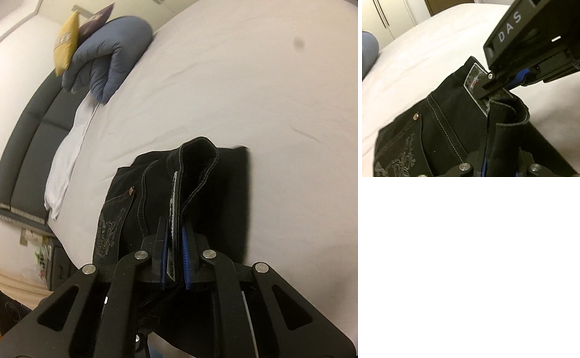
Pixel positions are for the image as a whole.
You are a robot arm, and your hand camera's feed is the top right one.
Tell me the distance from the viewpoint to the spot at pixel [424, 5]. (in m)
Maybe 2.305 meters.
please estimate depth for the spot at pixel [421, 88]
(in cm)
Its depth is about 40.0 centimeters.
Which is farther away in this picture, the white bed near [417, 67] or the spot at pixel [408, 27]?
I think the spot at pixel [408, 27].
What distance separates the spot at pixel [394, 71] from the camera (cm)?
It's about 56.3 centimeters away.
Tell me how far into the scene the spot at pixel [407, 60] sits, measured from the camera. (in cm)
Roughly 59.3 centimeters from the viewpoint.
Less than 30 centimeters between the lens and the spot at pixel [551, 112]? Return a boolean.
True
